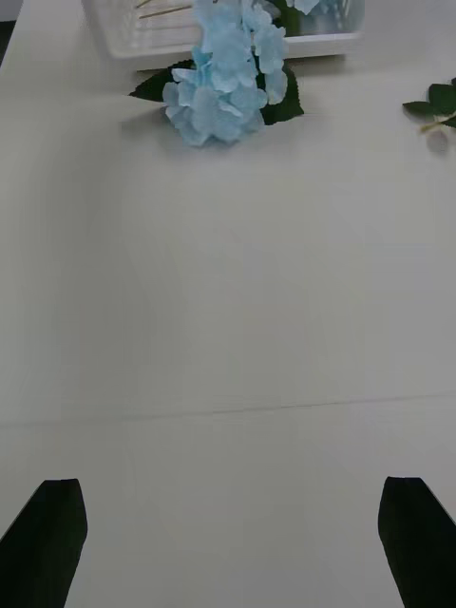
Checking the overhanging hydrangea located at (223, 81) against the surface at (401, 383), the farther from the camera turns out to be the overhanging hydrangea located at (223, 81).
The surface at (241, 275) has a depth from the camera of 0.37 meters.
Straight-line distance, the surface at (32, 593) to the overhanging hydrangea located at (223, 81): 0.45 meters.
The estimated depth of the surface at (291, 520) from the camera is 0.28 meters.
